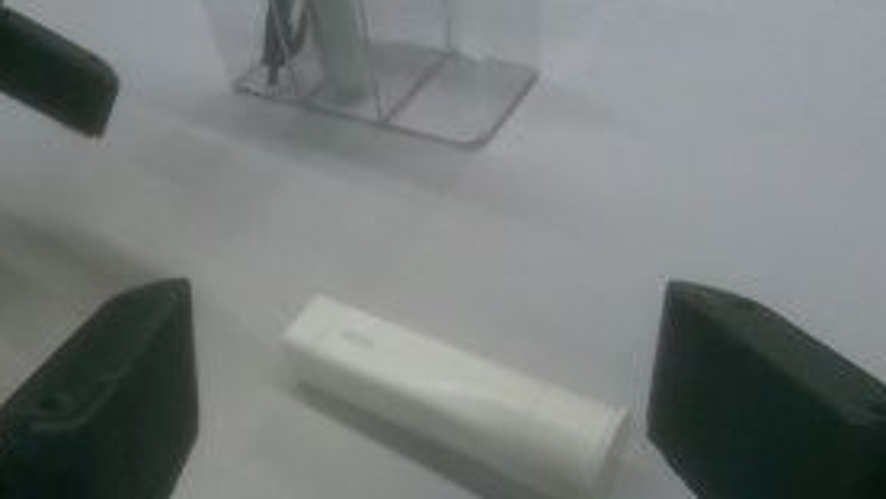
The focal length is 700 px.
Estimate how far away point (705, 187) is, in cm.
22.9
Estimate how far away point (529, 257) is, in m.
0.220
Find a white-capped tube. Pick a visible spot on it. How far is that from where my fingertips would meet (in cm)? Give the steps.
Where the fingertips would meet: pixel (415, 329), depth ≈ 11.2 cm
White-capped tube: pixel (548, 436), depth ≈ 15.2 cm
Forward = object depth - fingertip depth = 15.2 - 11.2 = 4.0 cm
Right of the fingertips ≈ 3.2 cm
Down from the fingertips ≈ 2.7 cm
Straight-line distance = √(forward² + right² + down²) = √(4.0² + 3.2² + 2.7²) = 5.8 cm
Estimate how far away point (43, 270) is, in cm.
25.3
